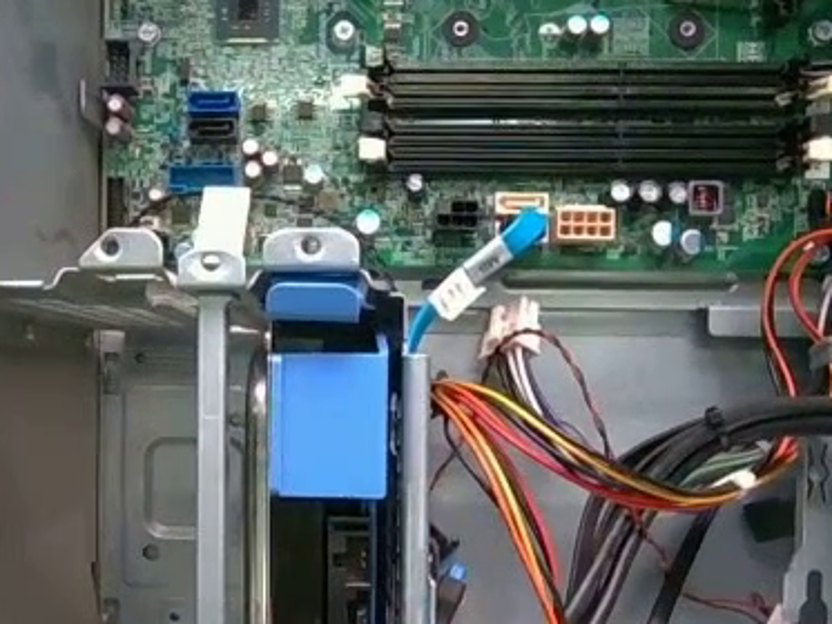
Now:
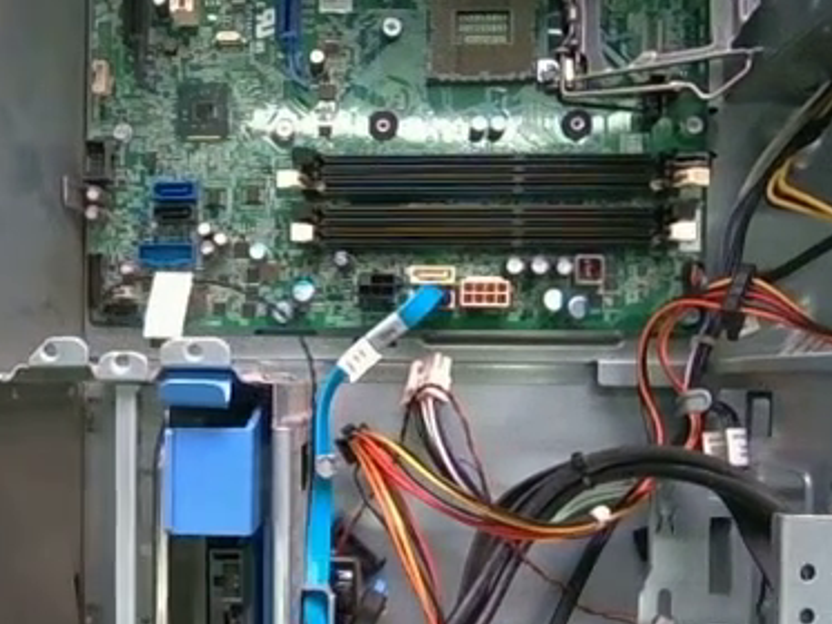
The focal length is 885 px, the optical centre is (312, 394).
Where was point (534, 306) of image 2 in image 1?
[637, 242]
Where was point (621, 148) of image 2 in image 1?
[738, 57]
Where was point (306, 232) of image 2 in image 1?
[377, 149]
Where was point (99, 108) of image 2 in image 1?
[120, 3]
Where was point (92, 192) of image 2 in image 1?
[114, 102]
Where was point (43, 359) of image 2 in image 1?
[100, 259]
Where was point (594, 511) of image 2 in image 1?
[731, 477]
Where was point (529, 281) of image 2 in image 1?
[632, 213]
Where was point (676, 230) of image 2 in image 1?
[816, 148]
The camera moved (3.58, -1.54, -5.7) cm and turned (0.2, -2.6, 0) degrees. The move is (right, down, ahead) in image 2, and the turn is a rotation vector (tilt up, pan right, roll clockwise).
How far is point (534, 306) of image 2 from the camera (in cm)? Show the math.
Same point in image 1: (637, 242)
Lens distortion: small
Corrected for the turn = (637, 242) rotated by (-0.2, 2.6, 0) degrees = (683, 242)
Parallax in x = 683 − 534 = 149 px
Pixels from centre = 683 − 312 = 371 px
Depth = (focal length × move right − pixels from centre × move ahead) / parallax = (885 × 3.58 − 371 × (-5.7)) / 149 = (3168.3 − (-2114.7)) / 149 = 5283 / 149 = 35.5 cm
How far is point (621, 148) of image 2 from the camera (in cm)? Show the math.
Same point in image 1: (738, 57)
Lens distortion: small
Corrected for the turn = (738, 57) rotated by (-0.2, 2.6, 0) degrees = (788, 53)
Parallax in x = 788 − 621 = 167 px
Pixels from centre = 788 − 312 = 476 px
Depth = (focal length × move right − pixels from centre × move ahead) / parallax = (885 × 3.58 − 476 × (-5.7)) / 167 = (3168.3 − (-2713.2)) / 167 = 5881.5 / 167 = 35.2 cm
